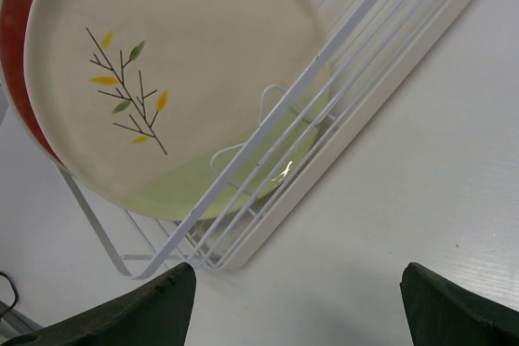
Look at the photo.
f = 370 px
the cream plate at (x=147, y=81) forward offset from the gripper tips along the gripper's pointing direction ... 14.8 cm
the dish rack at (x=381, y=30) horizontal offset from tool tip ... right 8.0 cm
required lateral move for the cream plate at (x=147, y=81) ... left
